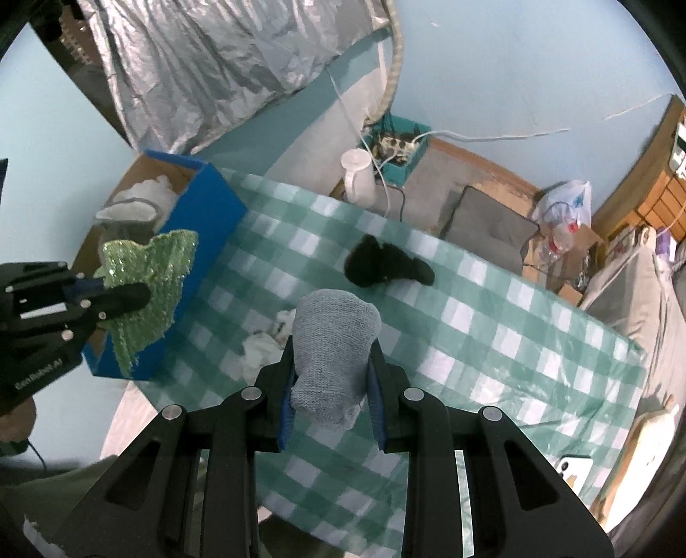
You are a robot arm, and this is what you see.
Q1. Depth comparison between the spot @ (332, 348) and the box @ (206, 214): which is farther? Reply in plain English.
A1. I think the box.

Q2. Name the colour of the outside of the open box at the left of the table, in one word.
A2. Blue

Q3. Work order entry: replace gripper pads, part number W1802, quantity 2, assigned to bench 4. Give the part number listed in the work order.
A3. Part number W1802

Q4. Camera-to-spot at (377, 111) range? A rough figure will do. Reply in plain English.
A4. 1.03 m.

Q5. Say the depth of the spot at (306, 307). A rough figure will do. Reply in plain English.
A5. 0.10 m.

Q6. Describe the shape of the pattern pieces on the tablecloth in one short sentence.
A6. The pattern is made of squares in a checked grid.

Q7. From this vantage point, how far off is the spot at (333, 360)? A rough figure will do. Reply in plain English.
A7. The camera is 0.09 m from the spot at (333, 360).

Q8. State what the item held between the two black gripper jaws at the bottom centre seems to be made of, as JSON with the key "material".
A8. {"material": "knitted fabric"}

